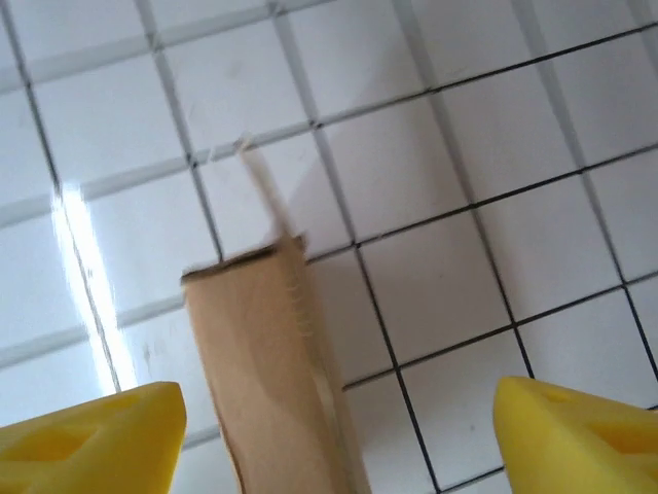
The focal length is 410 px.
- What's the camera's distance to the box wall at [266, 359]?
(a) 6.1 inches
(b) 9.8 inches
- a
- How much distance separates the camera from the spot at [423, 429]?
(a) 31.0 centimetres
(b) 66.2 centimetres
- a
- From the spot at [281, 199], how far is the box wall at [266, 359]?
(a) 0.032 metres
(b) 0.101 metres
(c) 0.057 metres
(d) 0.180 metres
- d
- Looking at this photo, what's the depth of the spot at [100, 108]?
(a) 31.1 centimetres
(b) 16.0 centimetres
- a
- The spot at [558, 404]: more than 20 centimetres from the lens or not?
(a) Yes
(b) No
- b
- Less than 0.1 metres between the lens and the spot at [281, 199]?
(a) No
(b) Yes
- a
